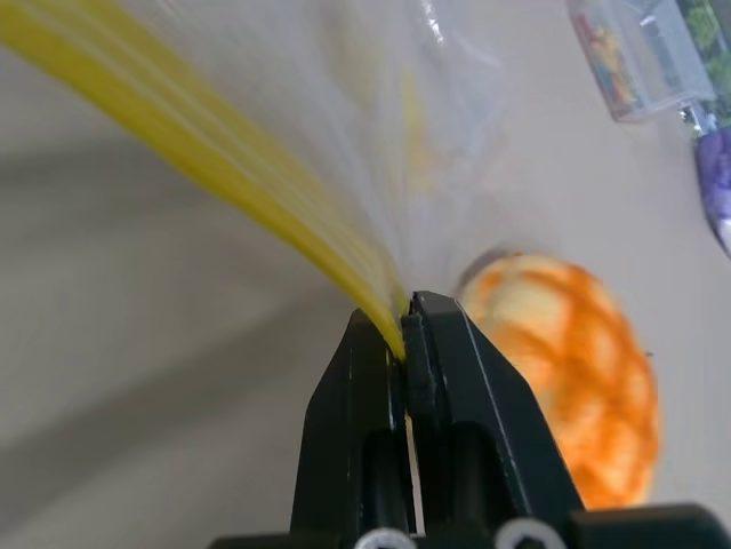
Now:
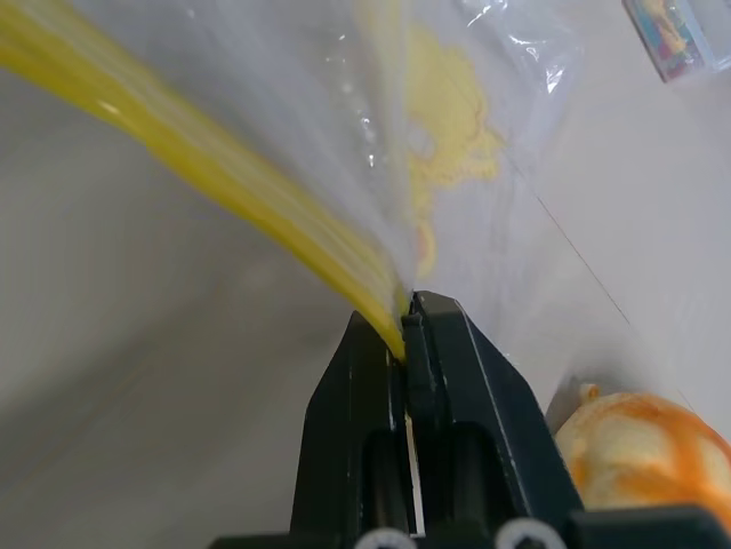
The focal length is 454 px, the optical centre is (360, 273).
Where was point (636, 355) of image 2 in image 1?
[560, 249]
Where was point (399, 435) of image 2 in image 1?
on the gripper
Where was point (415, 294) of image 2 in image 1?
on the gripper
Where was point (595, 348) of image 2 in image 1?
[522, 214]
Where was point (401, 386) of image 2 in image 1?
on the gripper
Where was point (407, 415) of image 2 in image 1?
on the gripper
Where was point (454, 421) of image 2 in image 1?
on the gripper
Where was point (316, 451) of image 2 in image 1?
on the gripper
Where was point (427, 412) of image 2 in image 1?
on the gripper
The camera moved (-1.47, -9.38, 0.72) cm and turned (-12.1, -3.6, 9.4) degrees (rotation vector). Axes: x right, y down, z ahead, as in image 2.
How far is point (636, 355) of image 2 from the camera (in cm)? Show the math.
Same point in image 1: (560, 249)
Lens distortion: small
With the camera's turn undone = (560, 249) rotated by (12.1, 3.6, -9.4) degrees = (589, 110)
Disparity in y = 110 - 355 = -245 px
Pixels from centre = 110 - 273 = -163 px
Depth = (focal length * move down - pixels from centre * move ahead) / disparity = (454 * (-9.38) - (-163) * 0.72) / (-245) = (-4258.52 - (-117.36)) / (-245) = -4141.16 / (-245) = 16.9 cm
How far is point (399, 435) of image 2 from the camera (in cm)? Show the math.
Same point in image 1: it moves with the camera, so can't triangulate
Depth ~ 6.3 cm
